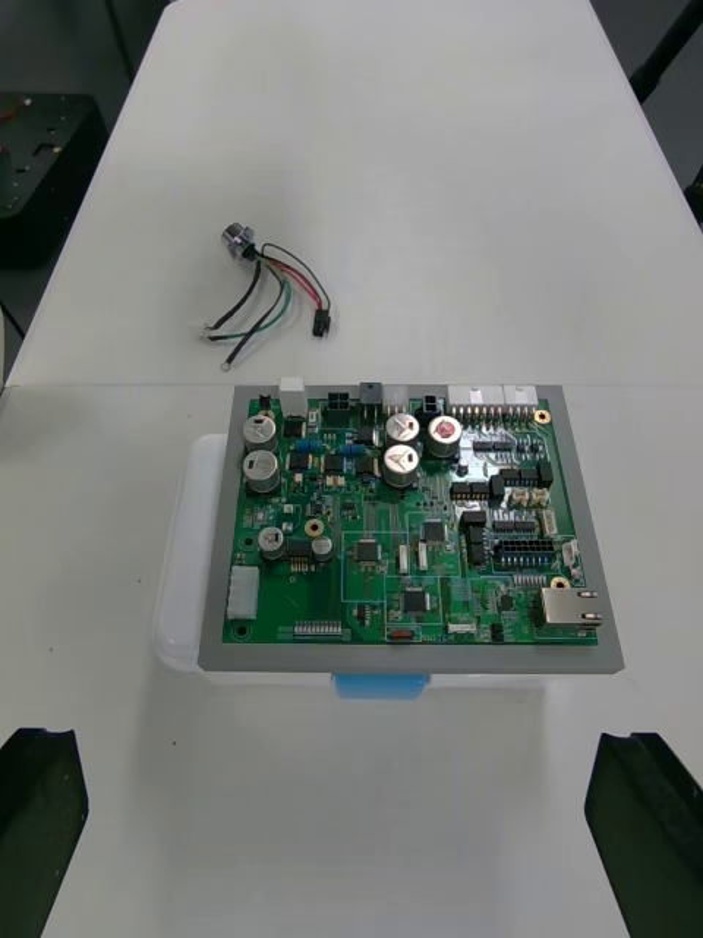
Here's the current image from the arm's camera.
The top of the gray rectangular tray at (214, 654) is 146mm above the table.
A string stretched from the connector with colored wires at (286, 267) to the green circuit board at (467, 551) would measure 427mm.
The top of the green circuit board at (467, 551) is 155mm above the table.
